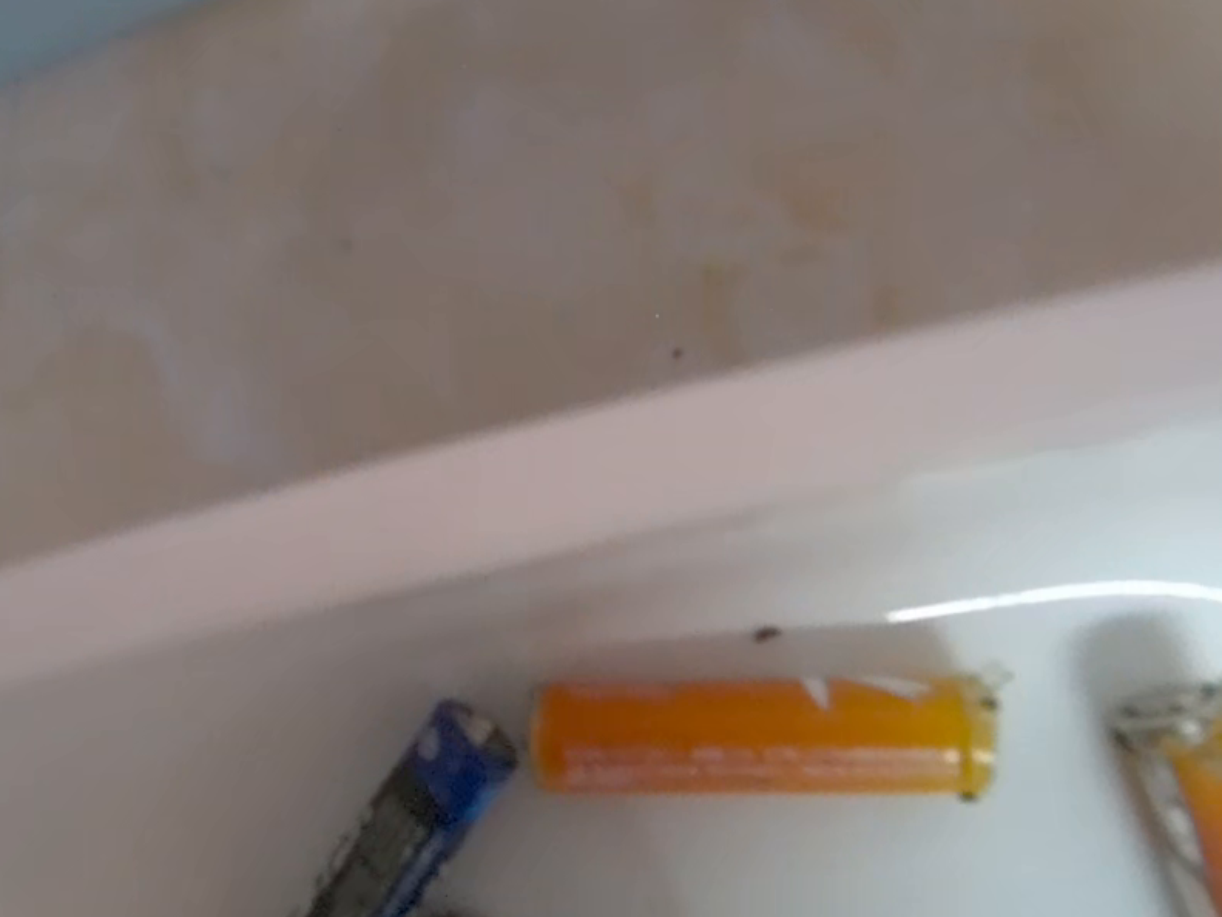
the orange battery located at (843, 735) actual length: 4.3 centimeters.
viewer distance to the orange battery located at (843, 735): 9.8 centimeters.
